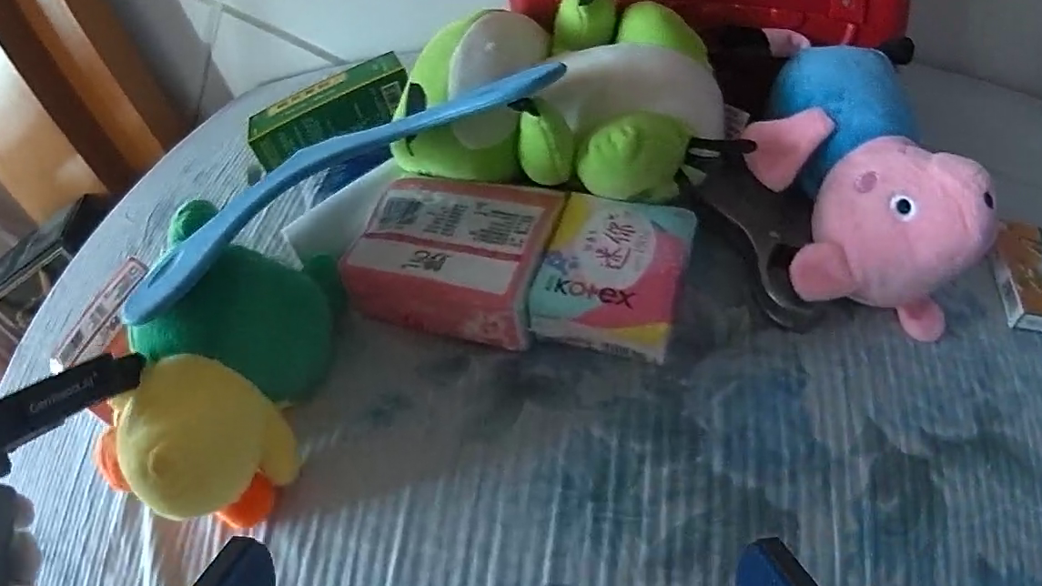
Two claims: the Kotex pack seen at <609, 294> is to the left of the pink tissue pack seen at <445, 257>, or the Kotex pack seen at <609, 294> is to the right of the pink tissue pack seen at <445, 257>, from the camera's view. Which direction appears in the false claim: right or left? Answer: left
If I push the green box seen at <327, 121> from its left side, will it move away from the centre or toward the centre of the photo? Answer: toward the centre
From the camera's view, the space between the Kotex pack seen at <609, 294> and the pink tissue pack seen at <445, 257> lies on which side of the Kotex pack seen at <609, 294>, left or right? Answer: left
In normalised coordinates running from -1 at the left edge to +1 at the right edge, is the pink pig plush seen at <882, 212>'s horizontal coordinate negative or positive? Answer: positive
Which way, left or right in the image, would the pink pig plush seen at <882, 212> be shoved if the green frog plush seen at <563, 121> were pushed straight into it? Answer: right
